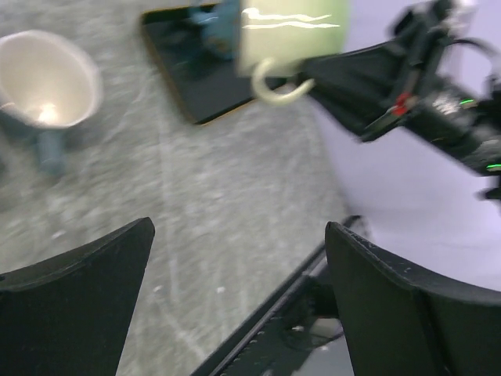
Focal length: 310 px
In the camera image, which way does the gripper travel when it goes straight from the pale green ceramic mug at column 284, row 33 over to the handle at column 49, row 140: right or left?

left

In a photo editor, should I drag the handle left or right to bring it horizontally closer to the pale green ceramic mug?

right

